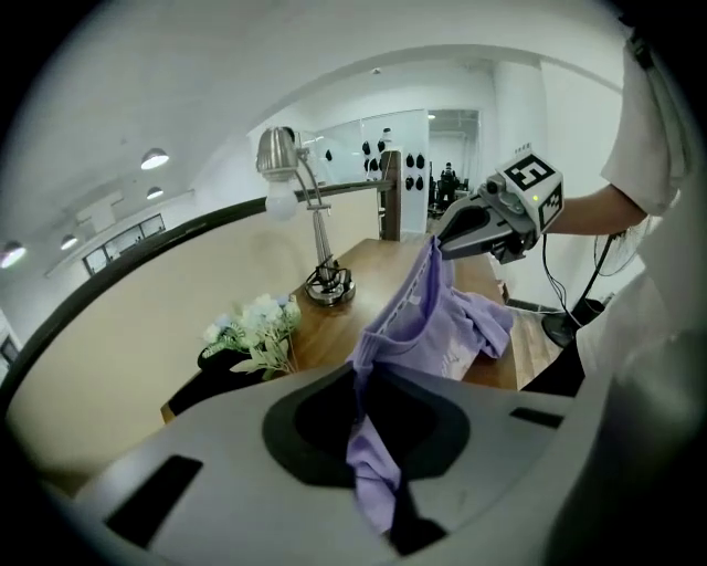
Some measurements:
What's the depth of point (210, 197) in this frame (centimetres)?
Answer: 315.6 centimetres
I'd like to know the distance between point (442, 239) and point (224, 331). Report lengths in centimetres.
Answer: 39.4 centimetres
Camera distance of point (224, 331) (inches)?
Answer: 10.0 inches
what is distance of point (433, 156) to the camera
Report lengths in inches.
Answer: 130.8 inches
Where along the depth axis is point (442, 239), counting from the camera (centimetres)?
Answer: 20.7 centimetres
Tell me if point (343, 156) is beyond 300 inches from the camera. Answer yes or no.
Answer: no
